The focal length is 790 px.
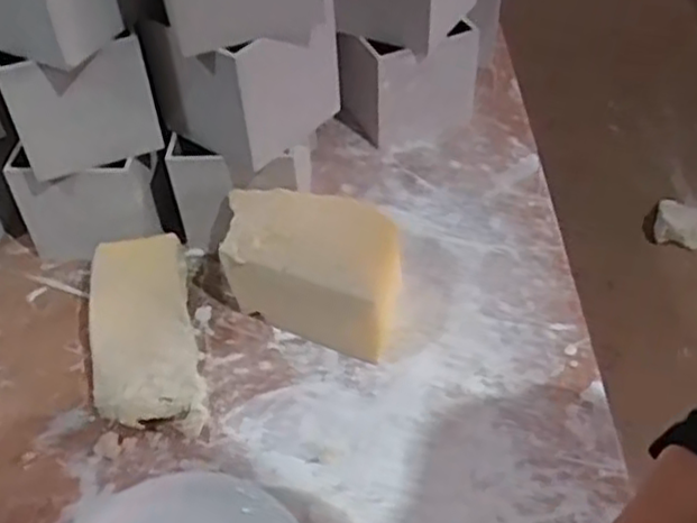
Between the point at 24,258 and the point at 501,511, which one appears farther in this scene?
the point at 24,258

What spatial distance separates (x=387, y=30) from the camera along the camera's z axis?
2.503ft

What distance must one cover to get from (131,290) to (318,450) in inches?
8.10

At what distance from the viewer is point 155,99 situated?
0.661m

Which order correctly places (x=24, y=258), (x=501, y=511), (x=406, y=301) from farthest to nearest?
(x=24, y=258), (x=406, y=301), (x=501, y=511)

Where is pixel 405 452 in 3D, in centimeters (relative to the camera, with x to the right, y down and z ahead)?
(4.2, 14.1, 58.2)

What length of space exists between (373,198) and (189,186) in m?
0.190

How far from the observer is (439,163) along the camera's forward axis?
2.663ft

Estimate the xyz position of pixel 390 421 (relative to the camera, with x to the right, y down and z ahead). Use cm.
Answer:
(3.1, 12.2, 59.9)

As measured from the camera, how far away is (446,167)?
2.652ft

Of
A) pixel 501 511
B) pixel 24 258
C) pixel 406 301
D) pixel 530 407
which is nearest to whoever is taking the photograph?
pixel 501 511

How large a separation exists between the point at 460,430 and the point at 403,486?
6.3 cm

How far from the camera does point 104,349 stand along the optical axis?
0.621 meters

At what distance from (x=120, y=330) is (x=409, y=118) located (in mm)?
375

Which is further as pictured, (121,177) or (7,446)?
(121,177)

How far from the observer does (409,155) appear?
0.820 meters

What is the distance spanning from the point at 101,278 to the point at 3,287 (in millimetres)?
130

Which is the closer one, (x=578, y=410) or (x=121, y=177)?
(x=578, y=410)

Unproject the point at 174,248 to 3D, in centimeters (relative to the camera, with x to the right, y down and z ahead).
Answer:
(-15.3, -1.1, 68.5)

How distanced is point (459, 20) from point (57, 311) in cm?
47.6

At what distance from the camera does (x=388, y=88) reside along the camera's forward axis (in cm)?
80.0

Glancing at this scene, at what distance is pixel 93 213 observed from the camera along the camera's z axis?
0.699 metres

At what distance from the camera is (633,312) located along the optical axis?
106.3 centimetres
